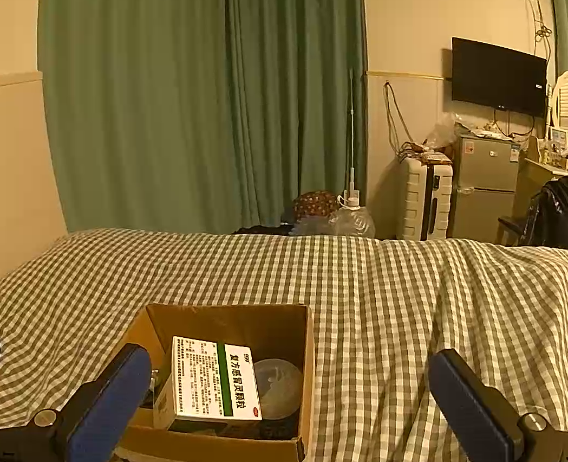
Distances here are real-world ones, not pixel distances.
distance from the spot at (365, 79) to the spot at (118, 423) is roughly 2.3 m
Between the spot at (327, 1) and the spot at (249, 332), the one that lies farther from the camera is the spot at (327, 1).
Comparing the spot at (254, 108) with the spot at (118, 423), the nearer to the camera is the spot at (118, 423).
Of the spot at (497, 442) and the spot at (365, 79), the one sitting further away is the spot at (365, 79).
The spot at (462, 57) has a depth from the camera of 1.7 m.
Measured point to point, the spot at (327, 1) and the spot at (249, 332) are 2.3 m apart.
